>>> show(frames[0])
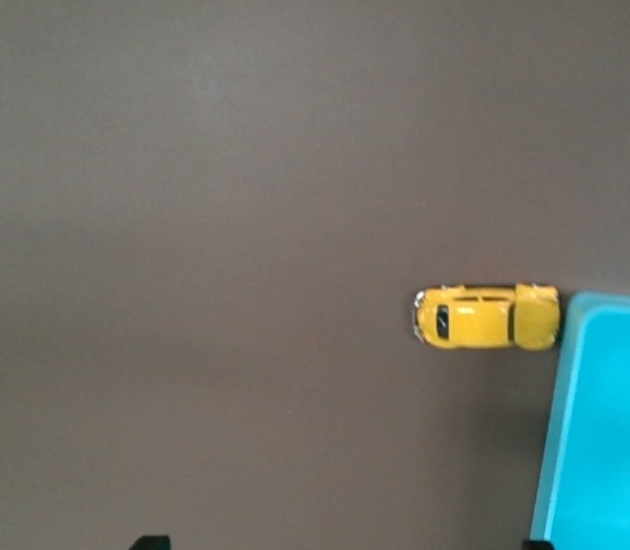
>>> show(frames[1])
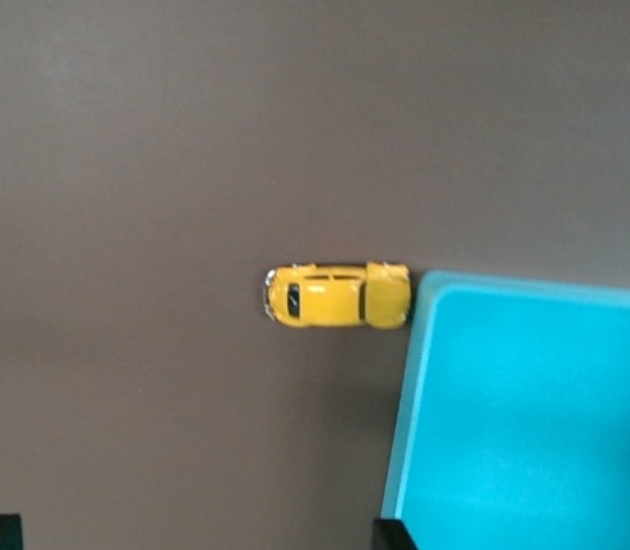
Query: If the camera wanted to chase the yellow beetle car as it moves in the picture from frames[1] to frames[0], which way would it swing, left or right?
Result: right
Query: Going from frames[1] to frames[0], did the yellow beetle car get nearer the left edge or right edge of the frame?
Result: right edge
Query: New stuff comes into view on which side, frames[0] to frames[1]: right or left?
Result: right
